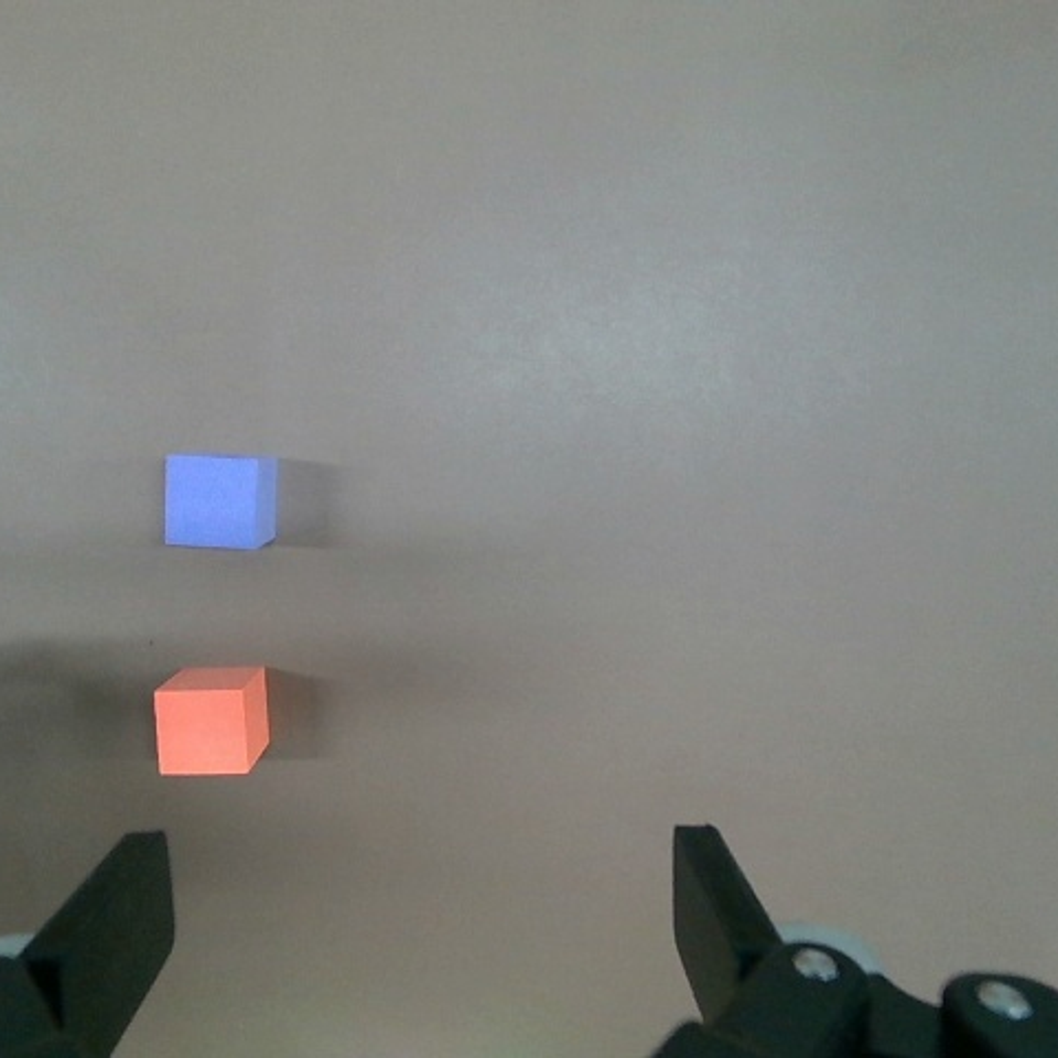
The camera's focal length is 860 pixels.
width check, the orange block seen at column 212, row 710 vs 30 mm: is it wider
(Y/N)
Y
Tell me the distance between the camera and the blue block seen at column 221, row 497. Measure in millimeters.
553
i need the depth for the orange block seen at column 212, row 710
Measure in millimeters.
582
